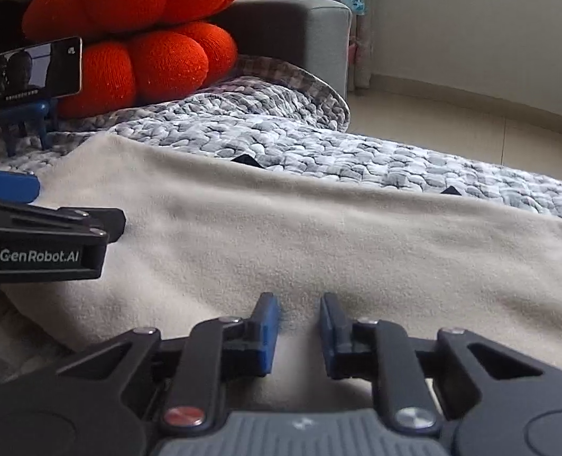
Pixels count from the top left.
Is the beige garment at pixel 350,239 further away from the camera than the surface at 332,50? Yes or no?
no
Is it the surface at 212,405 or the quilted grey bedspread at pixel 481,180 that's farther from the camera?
the quilted grey bedspread at pixel 481,180
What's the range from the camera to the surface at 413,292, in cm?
about 16.7 centimetres
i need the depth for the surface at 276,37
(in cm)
about 60.8 centimetres
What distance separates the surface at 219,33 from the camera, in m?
about 0.559 metres
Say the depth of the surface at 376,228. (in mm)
about 205 millimetres
